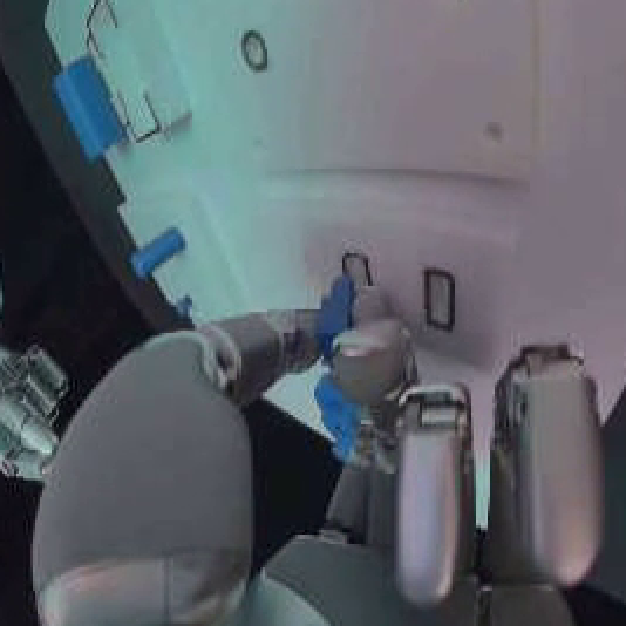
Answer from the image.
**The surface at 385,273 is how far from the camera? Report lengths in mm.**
126 mm

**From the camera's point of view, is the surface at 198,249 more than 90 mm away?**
Yes

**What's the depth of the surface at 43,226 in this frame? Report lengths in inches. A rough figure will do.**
17 in

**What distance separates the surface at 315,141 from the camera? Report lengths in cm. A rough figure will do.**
11 cm

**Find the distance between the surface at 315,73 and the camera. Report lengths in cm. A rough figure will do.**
9 cm

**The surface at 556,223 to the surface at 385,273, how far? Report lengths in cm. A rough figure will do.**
7 cm

